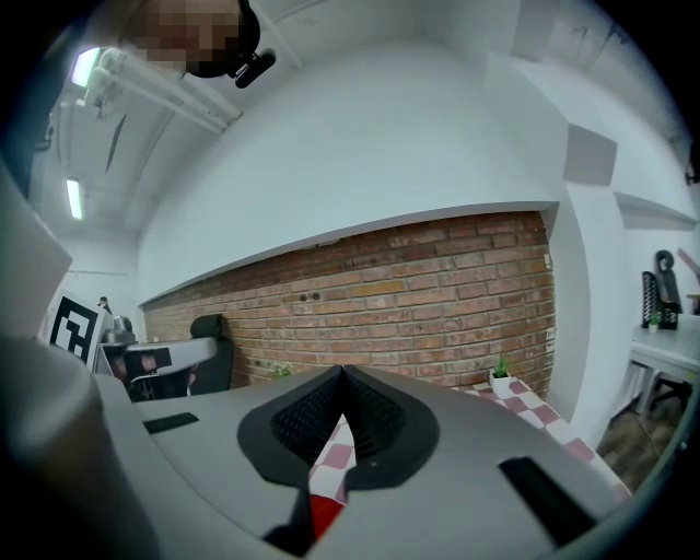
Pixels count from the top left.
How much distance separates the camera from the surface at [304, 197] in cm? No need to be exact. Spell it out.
Sixty-two centimetres.
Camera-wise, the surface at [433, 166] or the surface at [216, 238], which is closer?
The surface at [433, 166].
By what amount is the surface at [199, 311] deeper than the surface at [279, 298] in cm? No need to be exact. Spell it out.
Twenty-nine centimetres.
